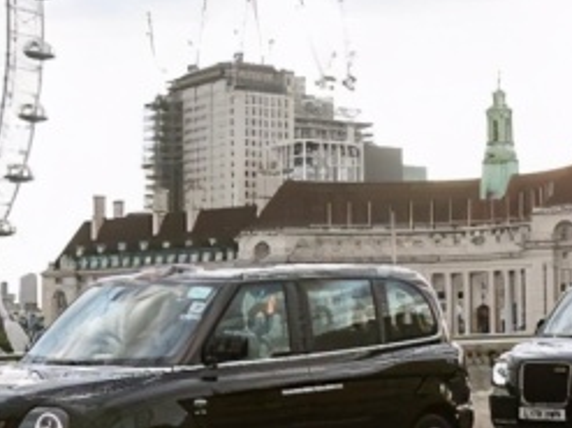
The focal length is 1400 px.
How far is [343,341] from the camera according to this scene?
489 inches

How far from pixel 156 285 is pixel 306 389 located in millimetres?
1529

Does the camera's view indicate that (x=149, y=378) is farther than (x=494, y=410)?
No

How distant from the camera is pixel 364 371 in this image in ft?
40.6

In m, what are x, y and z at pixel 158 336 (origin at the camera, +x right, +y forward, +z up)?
(-1.01, 11.27, -0.98)

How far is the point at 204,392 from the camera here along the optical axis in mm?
10875

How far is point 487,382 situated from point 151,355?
2223 cm

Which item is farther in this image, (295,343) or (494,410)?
(494,410)

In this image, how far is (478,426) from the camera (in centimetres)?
2175

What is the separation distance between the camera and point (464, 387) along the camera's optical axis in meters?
13.6

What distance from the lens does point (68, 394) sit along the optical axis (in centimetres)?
1017

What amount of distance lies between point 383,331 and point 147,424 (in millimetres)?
3283

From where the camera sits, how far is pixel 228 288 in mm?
11599

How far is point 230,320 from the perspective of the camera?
1146cm

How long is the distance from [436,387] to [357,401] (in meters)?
1.20

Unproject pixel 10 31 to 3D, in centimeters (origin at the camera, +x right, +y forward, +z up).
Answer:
(-1016, 5226, 676)

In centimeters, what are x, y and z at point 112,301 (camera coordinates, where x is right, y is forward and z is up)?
(-146, 1189, -74)

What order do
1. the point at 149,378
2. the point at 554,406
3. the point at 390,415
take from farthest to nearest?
the point at 554,406, the point at 390,415, the point at 149,378

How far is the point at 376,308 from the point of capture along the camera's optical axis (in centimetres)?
1295

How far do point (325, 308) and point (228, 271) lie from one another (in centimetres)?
107

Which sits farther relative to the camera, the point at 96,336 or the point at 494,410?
the point at 494,410

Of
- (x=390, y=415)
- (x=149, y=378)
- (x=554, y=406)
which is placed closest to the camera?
(x=149, y=378)

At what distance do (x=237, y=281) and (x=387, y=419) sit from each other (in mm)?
2017
